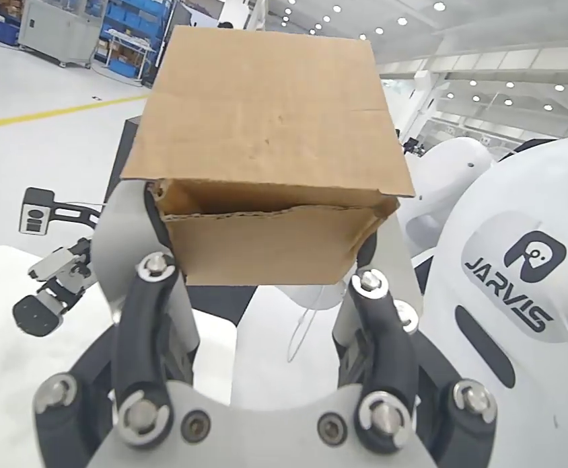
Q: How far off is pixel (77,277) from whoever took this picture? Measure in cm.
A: 41.0 cm
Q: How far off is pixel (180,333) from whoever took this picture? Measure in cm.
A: 9.6 cm
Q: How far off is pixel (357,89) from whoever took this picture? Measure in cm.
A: 11.1 cm
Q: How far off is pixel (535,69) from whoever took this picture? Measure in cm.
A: 599.4 cm
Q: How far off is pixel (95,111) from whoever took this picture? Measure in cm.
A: 370.8 cm
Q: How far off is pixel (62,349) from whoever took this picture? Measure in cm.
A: 57.1 cm
